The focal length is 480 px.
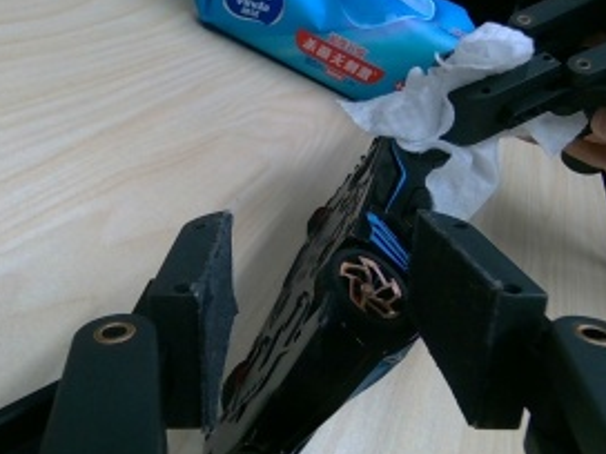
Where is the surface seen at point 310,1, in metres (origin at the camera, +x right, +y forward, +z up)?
(0.004, 0.280, 0.133)

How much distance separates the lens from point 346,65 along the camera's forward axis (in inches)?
11.75

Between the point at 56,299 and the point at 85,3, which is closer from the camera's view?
the point at 56,299

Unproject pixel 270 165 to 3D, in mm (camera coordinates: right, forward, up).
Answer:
(-16, 235, 30)

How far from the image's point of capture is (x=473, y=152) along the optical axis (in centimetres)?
17.5

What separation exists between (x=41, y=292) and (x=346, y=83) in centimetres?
22.8

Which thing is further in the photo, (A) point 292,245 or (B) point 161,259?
(A) point 292,245

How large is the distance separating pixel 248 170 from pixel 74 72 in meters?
0.091

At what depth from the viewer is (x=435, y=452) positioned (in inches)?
6.60

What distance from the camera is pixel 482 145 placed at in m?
0.174

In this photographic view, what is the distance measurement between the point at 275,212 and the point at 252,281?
0.042 meters

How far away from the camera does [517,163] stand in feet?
1.276

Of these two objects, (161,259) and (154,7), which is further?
(154,7)

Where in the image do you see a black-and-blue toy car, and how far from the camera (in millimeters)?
(333, 319), 82 millimeters

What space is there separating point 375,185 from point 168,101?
13.9 cm

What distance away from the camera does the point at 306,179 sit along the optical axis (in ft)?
0.791

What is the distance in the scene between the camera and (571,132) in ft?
0.604

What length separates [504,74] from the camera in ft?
0.526
